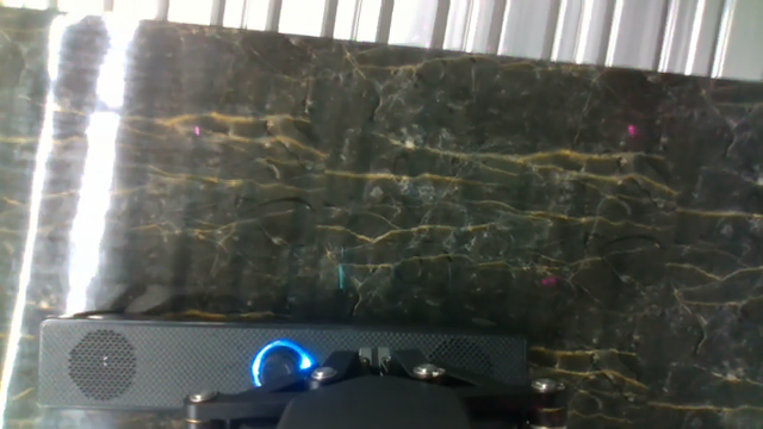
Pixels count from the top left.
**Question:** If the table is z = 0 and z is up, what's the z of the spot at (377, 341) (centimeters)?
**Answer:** 5.4 centimeters

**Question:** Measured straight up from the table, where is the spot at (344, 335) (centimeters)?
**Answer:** 5.3 centimeters

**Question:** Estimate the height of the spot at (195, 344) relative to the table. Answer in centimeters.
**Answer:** 5.7 centimeters

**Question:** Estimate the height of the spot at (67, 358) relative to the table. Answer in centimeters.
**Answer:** 6.0 centimeters

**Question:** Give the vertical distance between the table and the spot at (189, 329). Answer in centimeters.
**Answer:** 5.6 centimeters

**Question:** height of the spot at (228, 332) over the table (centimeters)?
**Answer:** 5.6 centimeters

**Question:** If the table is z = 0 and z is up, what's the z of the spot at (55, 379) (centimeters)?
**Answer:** 6.1 centimeters

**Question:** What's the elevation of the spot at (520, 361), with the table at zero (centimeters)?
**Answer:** 5.5 centimeters

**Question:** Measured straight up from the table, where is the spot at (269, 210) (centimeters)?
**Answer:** 0.0 centimeters

